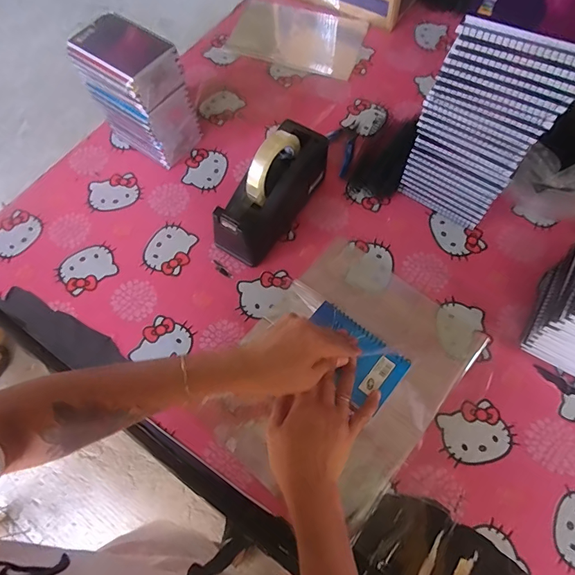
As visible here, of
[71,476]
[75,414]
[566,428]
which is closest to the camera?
[75,414]

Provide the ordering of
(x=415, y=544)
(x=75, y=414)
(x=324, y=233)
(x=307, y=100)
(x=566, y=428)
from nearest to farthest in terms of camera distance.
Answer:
1. (x=75, y=414)
2. (x=415, y=544)
3. (x=566, y=428)
4. (x=324, y=233)
5. (x=307, y=100)

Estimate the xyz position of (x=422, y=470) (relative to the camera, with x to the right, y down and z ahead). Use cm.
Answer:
(16.2, 22.1, 49.2)

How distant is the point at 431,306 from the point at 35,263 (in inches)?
23.41

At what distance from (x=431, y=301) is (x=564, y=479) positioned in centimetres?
26.0

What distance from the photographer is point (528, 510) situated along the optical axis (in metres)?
0.470

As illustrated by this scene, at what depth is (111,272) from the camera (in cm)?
61.1

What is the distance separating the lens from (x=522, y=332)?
54.7cm

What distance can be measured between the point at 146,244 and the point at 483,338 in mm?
504

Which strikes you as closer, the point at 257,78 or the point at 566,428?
the point at 566,428

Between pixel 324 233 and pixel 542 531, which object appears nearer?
pixel 542 531

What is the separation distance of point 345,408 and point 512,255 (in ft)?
1.184

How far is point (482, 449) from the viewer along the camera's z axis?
1.641ft

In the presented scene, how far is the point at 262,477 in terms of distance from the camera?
19.36 inches

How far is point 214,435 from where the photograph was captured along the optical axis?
514mm

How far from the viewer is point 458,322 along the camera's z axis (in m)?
0.562

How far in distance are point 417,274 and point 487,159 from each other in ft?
0.578

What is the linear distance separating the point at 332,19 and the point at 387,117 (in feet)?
1.001

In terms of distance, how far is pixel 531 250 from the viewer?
61.0 centimetres

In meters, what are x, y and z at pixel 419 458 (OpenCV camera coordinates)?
(0.160, 0.208, 0.497)

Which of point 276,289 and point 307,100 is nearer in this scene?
point 276,289

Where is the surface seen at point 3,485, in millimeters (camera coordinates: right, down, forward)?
(-940, 656, 1351)

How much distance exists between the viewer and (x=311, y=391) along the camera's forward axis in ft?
1.438
